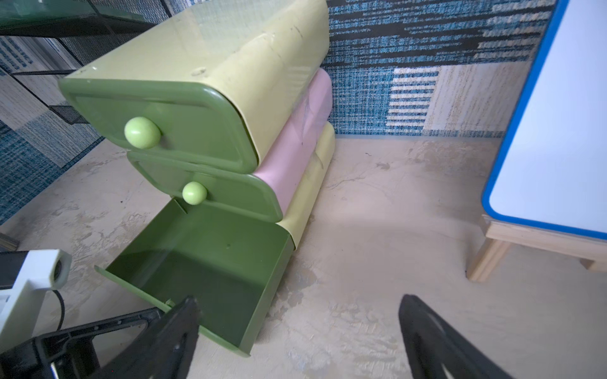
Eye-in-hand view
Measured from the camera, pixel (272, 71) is 17 cm away.
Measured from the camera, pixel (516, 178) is 18 cm away.
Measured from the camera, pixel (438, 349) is 7 cm away.
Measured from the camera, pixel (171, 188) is 27 cm away.
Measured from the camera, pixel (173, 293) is 29 cm away.
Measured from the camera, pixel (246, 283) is 28 cm away.
